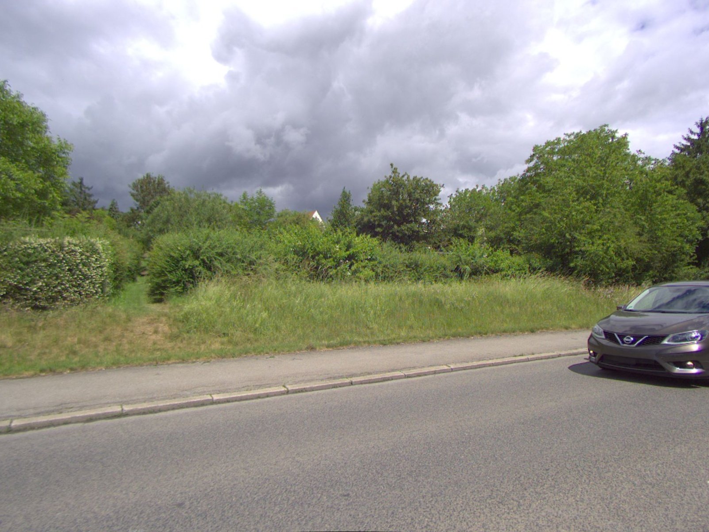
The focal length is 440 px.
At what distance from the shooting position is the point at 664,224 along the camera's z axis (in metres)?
25.1

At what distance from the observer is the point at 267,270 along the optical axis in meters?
13.1

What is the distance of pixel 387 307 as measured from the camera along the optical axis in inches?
524

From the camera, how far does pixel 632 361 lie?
7.90 meters

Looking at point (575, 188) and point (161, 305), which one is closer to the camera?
point (161, 305)

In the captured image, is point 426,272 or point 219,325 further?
point 426,272

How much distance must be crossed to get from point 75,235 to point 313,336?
6046mm

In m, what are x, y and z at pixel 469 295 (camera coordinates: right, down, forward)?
(4.13, 1.03, 15.76)

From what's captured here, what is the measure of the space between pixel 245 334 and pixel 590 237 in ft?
59.2

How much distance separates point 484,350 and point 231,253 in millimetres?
8593

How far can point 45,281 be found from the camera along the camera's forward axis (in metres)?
9.69

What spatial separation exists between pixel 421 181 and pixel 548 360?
20702 mm

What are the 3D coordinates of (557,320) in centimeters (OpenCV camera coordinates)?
(660, 171, 1423)

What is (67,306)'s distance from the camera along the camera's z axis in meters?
9.74

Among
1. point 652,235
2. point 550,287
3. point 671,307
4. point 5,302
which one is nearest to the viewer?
point 671,307

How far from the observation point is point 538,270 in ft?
72.1

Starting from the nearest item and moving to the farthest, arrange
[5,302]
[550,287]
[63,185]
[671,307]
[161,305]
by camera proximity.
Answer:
[671,307] → [5,302] → [161,305] → [63,185] → [550,287]

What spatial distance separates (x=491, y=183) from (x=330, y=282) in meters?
46.1

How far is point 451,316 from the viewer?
1364 cm

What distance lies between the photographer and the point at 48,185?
14.8 metres

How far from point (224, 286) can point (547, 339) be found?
8.50 metres

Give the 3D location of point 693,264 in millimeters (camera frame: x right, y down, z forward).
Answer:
(21883, -108, 28370)

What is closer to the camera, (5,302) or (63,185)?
(5,302)
